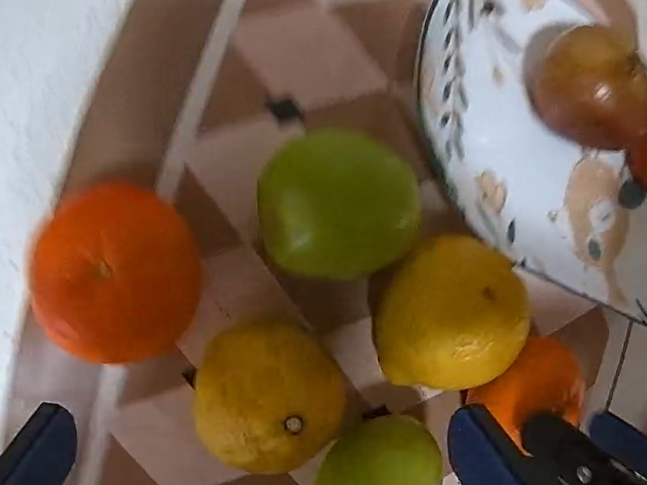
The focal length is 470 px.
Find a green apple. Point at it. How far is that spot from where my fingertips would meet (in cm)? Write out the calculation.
Where the fingertips would meet: pixel (260, 392), depth ≈ 13.1 cm
Green apple: pixel (335, 197), depth ≈ 15.2 cm
Ahead = object depth - fingertip depth = 15.2 - 13.1 = 2.1 cm
Right of the fingertips ≈ 2.4 cm
Down from the fingertips ≈ -5.8 cm
Total distance = sqrt(ahead^2 + right^2 + down^2) = sqrt(2.1^2 + 2.4^2 + (-5.8)^2) = 6.6 cm
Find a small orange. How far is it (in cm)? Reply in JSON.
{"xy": [116, 260], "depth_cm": 14.3}
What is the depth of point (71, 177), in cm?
18.6
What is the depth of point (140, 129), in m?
0.190
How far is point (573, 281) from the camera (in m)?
0.196
